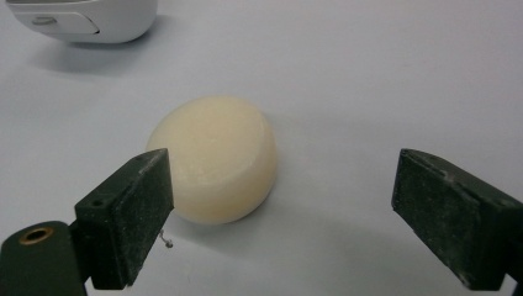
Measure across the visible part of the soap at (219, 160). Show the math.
Real size ≈ 6.5 cm
Edge pixels: (191, 102), (246, 215)
Apparent size = √((246 − 191)² + (215 − 102)²) = 126 px
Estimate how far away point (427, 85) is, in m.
0.168
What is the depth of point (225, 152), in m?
0.122
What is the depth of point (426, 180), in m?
0.076
